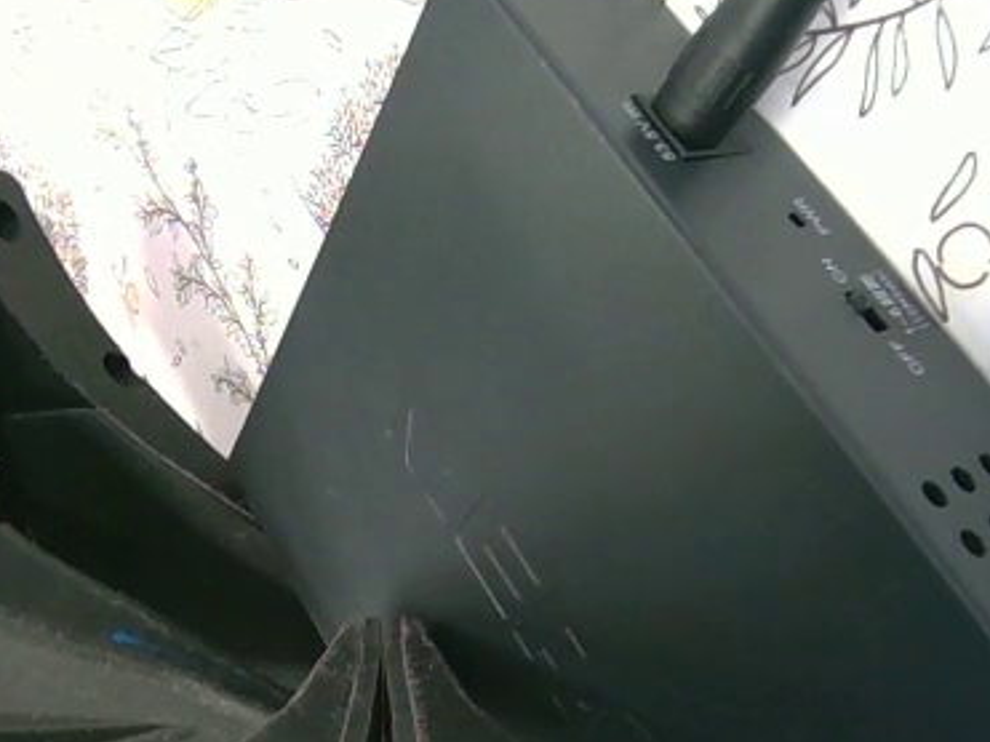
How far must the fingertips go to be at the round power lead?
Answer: about 9 cm
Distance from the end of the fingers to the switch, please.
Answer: about 8 cm
